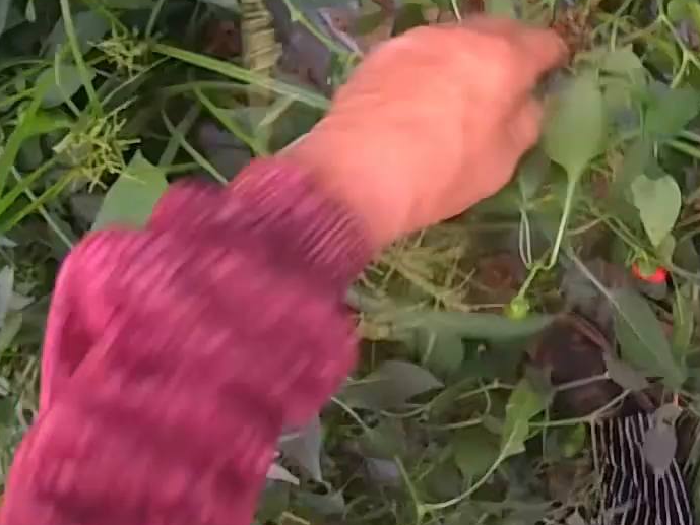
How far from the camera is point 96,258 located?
184 mm

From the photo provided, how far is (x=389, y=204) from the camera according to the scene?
0.212m

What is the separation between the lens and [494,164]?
0.231 meters

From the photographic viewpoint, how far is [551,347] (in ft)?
1.989

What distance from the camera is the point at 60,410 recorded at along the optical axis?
0.171 metres

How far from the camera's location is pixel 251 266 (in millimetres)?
178

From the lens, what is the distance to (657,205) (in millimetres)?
316
